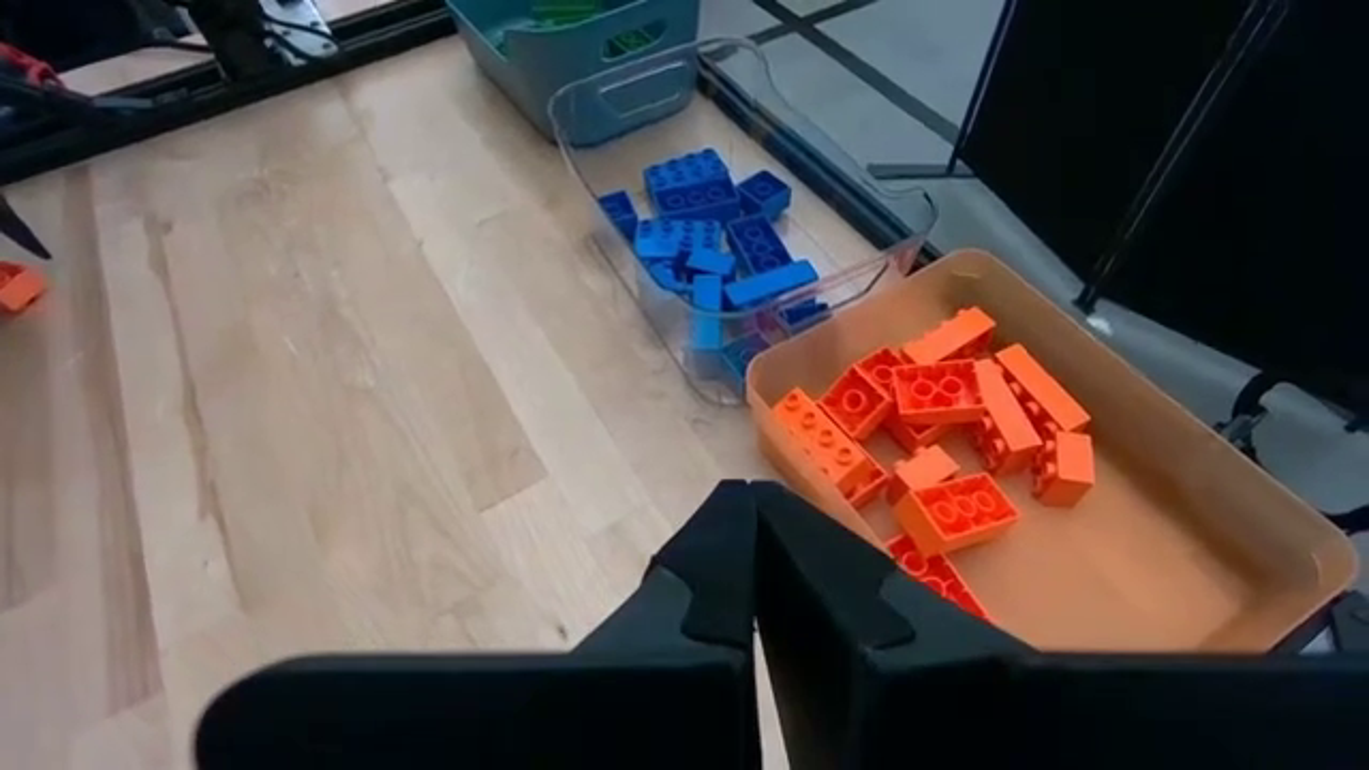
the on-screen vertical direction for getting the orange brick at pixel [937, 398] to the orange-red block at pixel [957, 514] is down
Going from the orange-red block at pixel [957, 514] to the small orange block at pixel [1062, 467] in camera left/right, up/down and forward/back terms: 0.064 meters right, 0.024 meters up and 0.013 meters forward.
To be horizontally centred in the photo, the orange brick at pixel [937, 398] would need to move left.
